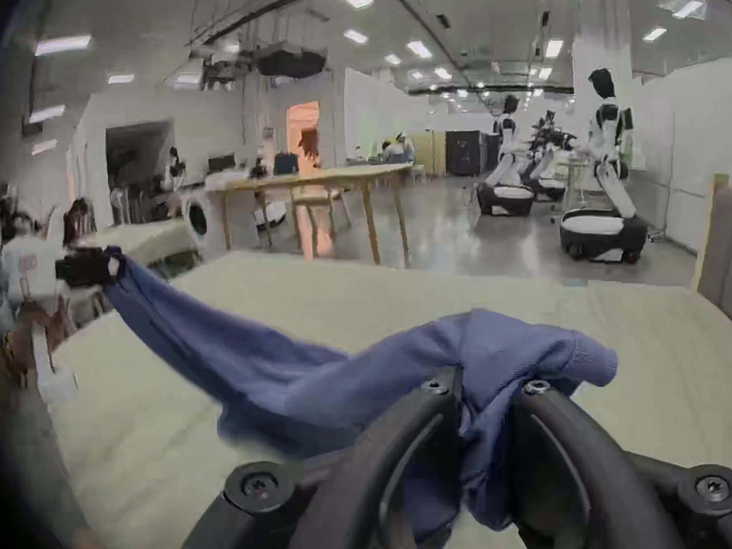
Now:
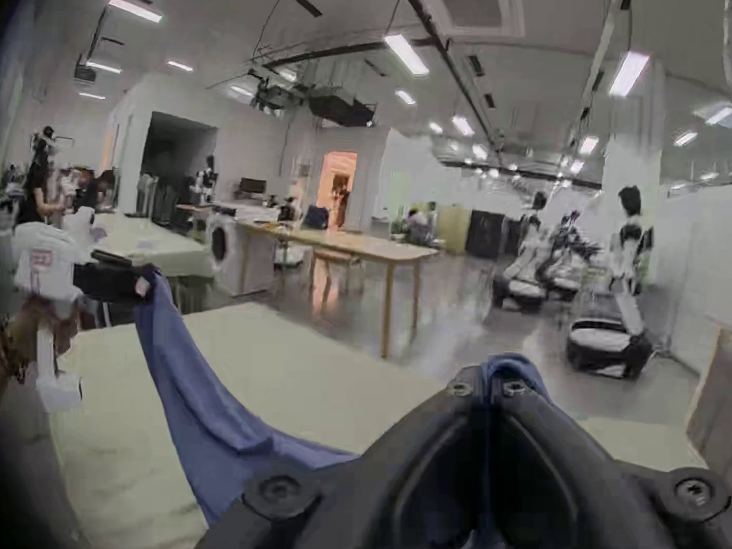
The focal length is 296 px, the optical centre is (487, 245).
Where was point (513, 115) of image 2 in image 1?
[470, 31]
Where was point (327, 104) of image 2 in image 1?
[276, 62]
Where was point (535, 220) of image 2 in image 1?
[509, 123]
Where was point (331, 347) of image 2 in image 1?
[314, 267]
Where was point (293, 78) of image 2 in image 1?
[236, 47]
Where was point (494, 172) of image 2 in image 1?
[462, 92]
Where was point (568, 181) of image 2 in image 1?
[539, 89]
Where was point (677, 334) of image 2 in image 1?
[671, 217]
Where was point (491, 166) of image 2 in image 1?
[458, 87]
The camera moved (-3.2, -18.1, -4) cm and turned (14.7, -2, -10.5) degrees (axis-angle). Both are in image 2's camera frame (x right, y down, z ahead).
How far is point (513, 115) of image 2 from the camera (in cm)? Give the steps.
In image 1: (470, 31)
Lens distortion: too large to triangulate
Depth ≈ 872.4 cm
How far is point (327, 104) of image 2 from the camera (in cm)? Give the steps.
In image 1: (276, 62)
Lens distortion: too large to triangulate
Depth ≈ 564.8 cm
